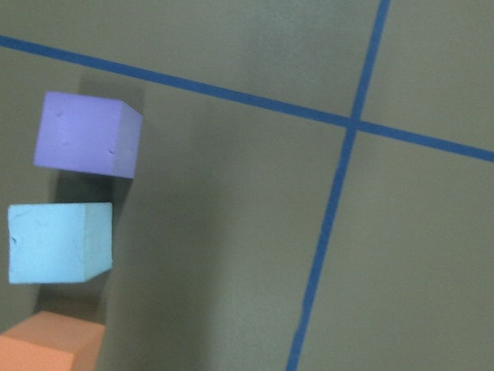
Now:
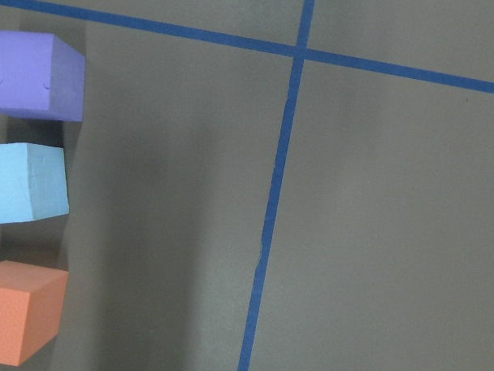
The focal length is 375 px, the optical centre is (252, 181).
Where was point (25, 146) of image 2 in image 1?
[83, 206]
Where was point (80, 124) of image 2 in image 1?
[132, 180]
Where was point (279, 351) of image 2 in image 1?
out of view
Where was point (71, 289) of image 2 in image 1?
[107, 344]
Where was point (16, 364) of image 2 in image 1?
out of view
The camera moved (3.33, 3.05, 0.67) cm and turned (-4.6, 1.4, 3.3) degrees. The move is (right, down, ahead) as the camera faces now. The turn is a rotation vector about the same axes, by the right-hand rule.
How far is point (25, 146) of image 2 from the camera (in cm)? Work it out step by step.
Same point in image 1: (83, 206)
Lens distortion: small
Without the rotation = (83, 206) rotated by (4.6, -1.4, -3.3) degrees = (73, 186)
Shift in x = 73 - 25 = 48 px
Pixels from centre = 73 - 252 = -179 px
Depth = (focal length × move right - pixels from centre × move ahead) / shift = (375 × 3.33 - (-179) × 0.67) / 48 = (1248.75 - (-119.93)) / 48 = 1368.68 / 48 = 28.5 cm
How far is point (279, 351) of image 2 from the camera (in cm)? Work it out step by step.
Same point in image 1: out of view, so can't triangulate
Estimated depth ≈ 35.8 cm
